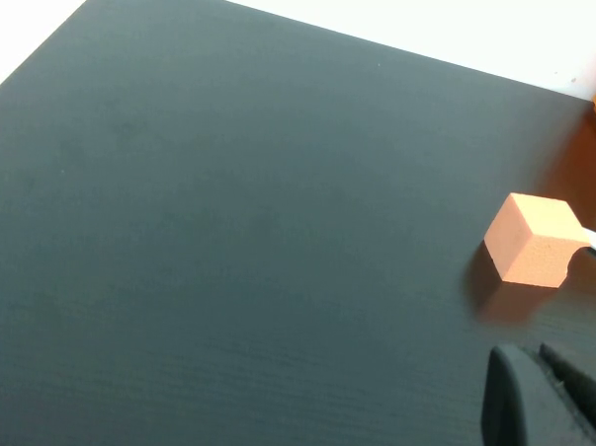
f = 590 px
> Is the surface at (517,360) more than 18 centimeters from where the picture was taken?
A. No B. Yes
A.
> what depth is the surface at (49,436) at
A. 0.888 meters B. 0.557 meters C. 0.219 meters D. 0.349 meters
C.
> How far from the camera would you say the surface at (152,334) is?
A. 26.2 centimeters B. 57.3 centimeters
A.
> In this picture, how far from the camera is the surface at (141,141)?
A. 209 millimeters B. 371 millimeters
B.
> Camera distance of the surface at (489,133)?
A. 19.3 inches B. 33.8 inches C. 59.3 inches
A.
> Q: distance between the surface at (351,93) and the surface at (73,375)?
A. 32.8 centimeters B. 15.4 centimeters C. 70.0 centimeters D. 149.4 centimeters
A.
